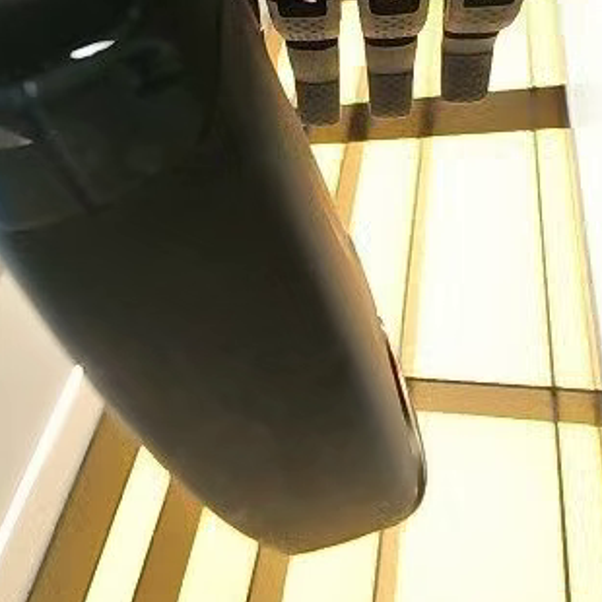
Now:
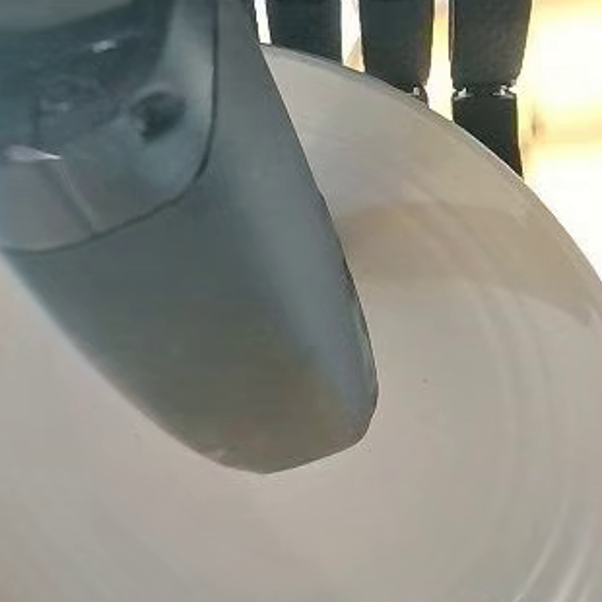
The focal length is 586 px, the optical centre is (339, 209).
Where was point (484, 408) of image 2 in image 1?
hidden
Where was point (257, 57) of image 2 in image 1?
on the gripper
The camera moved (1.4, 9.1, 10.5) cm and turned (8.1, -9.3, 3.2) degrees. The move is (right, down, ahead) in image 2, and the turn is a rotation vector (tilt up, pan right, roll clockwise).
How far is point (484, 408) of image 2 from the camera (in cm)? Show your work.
Match in image 1: hidden, so can't triangulate
Estimated depth: about 13.1 cm
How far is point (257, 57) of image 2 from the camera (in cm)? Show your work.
Match in image 1: it moves with the camera, so can't triangulate
Estimated depth: about 6.2 cm
